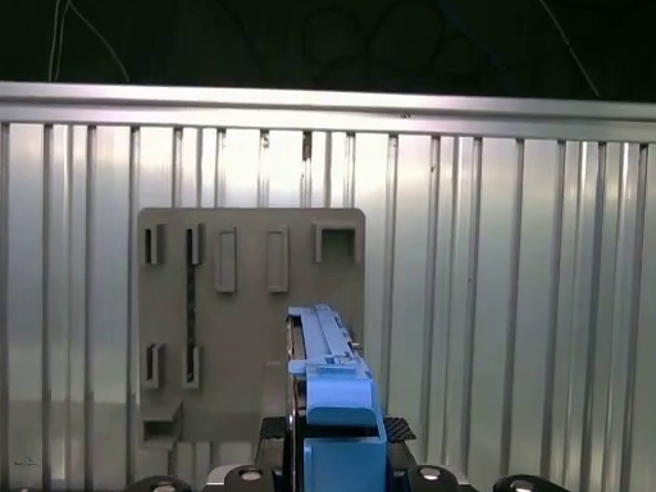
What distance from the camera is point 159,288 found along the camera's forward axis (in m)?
0.457

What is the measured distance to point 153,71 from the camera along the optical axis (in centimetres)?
127.7

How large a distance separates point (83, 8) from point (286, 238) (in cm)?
116.4

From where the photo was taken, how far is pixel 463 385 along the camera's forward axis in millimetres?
493

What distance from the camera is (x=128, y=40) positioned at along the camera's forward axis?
4.161 feet

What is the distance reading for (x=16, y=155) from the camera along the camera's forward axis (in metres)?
0.451

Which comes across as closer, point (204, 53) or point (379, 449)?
point (379, 449)

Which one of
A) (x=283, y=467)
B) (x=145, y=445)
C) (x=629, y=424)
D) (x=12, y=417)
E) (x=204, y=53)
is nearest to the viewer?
(x=283, y=467)

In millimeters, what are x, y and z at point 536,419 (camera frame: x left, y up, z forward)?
(-200, -167, 500)

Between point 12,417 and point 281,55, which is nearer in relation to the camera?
point 12,417

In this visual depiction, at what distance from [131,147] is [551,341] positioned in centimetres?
43.8

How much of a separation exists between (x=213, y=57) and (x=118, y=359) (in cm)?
101.6

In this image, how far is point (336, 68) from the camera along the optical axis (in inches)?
51.65

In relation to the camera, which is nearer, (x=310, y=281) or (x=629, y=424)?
(x=310, y=281)

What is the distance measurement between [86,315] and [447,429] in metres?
0.359

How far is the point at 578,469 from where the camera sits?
50.5 centimetres

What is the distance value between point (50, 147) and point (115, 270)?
0.130 meters

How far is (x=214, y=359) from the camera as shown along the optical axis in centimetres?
46.3

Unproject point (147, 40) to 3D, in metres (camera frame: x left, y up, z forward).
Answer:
(0.461, 0.527, 1.272)

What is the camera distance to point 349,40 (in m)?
1.308

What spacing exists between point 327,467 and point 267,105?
39.3cm

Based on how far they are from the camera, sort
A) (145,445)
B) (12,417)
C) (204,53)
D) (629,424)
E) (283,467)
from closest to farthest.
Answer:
(283,467)
(145,445)
(12,417)
(629,424)
(204,53)

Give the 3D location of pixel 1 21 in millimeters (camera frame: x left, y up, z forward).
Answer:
(838, 579, 1247)
